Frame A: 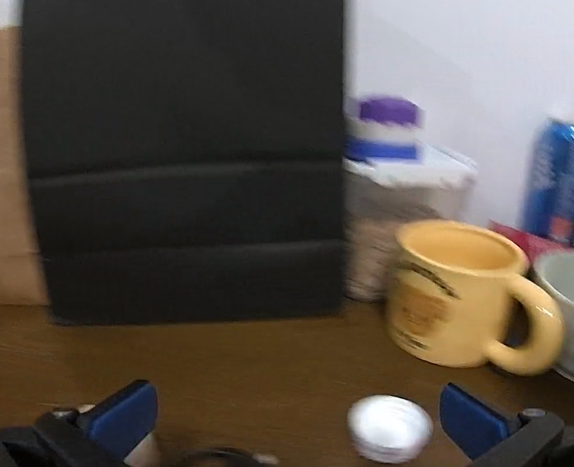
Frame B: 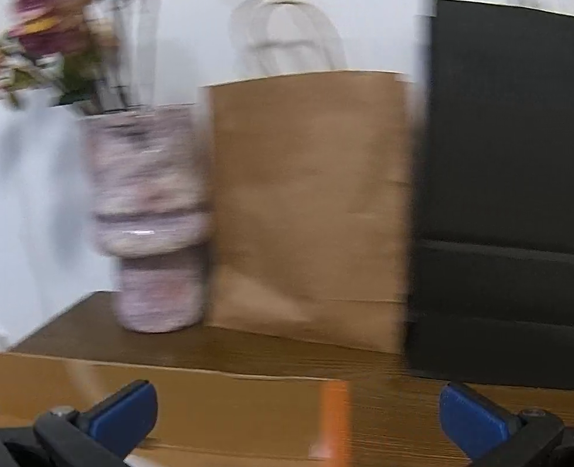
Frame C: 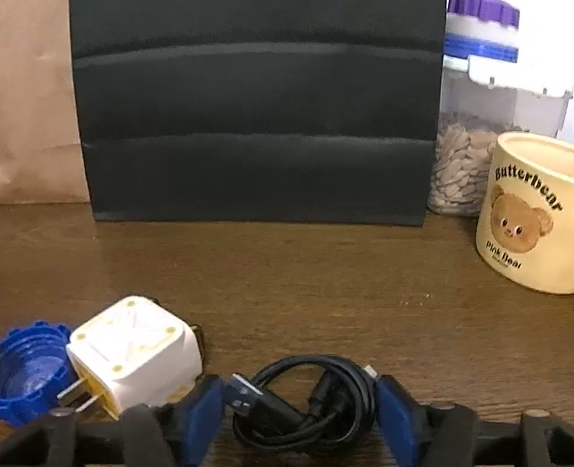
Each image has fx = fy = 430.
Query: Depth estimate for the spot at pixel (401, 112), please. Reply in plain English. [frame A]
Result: The camera is separated from the spot at pixel (401, 112) by 322 mm.
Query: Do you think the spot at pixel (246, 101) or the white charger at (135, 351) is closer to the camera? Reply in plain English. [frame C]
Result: Between the white charger at (135, 351) and the spot at pixel (246, 101), the nearer to the camera turns out to be the white charger at (135, 351).
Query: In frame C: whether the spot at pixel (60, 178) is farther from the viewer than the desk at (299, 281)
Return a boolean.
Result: true
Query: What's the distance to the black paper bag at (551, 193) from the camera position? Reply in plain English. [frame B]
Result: The black paper bag at (551, 193) lies at roughly 303 mm from the camera.
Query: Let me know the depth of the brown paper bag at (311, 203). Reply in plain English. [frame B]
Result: The brown paper bag at (311, 203) sits 414 mm from the camera.
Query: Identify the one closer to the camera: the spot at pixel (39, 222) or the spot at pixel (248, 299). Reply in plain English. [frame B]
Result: Out of the spot at pixel (39, 222) and the spot at pixel (248, 299), closest to the camera is the spot at pixel (248, 299).
